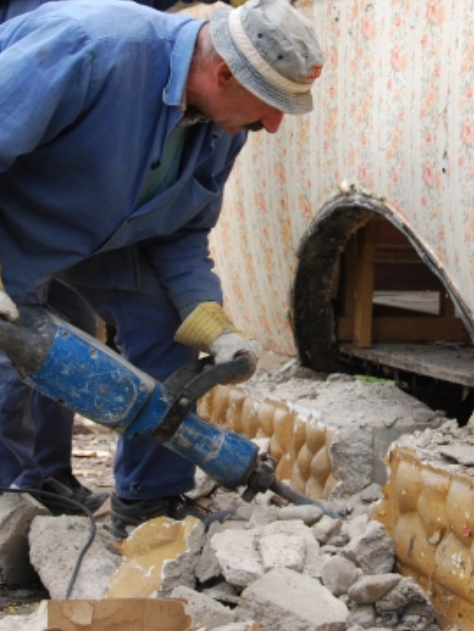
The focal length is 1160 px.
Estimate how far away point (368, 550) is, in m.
3.064
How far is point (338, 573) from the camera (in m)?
2.959
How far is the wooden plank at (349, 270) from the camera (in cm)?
420.7
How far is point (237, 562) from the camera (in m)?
3.049
